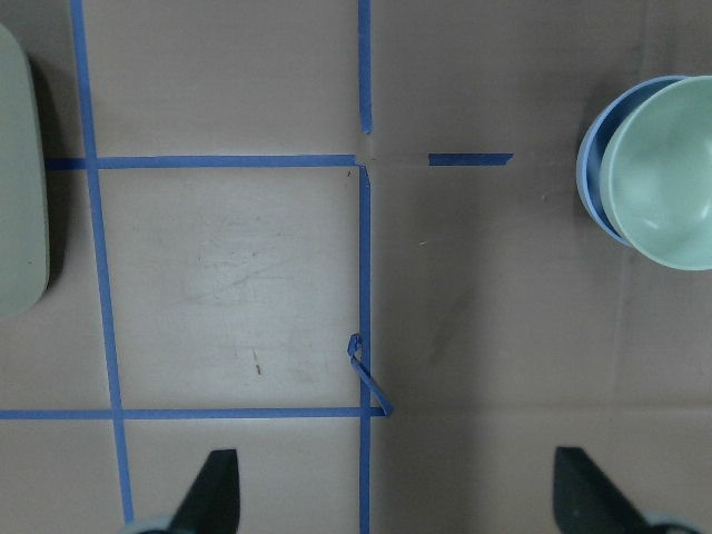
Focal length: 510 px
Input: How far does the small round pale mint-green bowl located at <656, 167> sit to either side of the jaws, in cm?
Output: right: 24.6
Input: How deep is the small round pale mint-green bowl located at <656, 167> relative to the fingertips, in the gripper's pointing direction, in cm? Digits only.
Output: 29.8
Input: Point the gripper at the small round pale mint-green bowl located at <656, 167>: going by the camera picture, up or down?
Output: up
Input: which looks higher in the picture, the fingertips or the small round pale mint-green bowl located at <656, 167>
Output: the small round pale mint-green bowl located at <656, 167>
